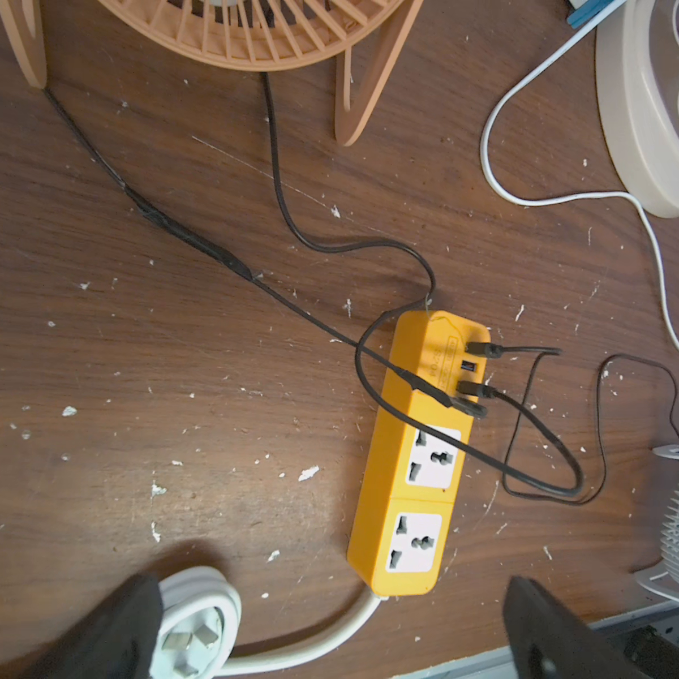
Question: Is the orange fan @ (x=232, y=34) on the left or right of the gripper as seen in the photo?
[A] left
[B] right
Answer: A

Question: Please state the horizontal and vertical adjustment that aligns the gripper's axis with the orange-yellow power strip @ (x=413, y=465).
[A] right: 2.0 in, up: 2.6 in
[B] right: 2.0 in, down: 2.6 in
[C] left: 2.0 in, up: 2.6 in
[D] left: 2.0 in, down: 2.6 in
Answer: B

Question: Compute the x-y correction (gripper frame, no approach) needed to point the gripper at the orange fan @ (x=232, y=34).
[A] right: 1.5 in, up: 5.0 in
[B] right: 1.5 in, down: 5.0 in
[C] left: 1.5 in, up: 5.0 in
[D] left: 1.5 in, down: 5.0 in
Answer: C

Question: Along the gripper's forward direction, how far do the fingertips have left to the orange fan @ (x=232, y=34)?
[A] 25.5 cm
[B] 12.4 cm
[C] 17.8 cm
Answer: B

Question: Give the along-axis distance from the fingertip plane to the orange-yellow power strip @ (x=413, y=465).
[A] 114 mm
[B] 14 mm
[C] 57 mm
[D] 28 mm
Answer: A

